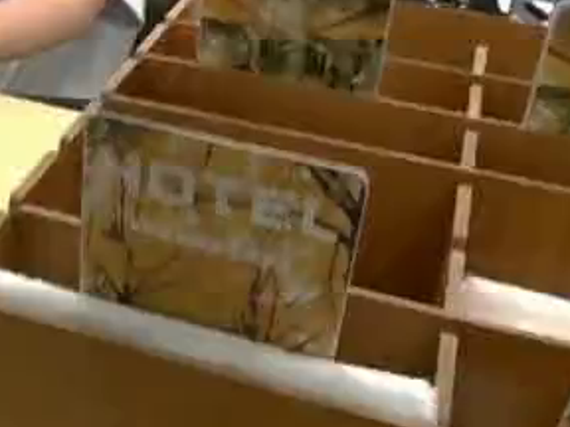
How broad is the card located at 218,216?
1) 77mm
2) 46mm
2
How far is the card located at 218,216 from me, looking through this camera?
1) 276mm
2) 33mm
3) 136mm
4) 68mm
3
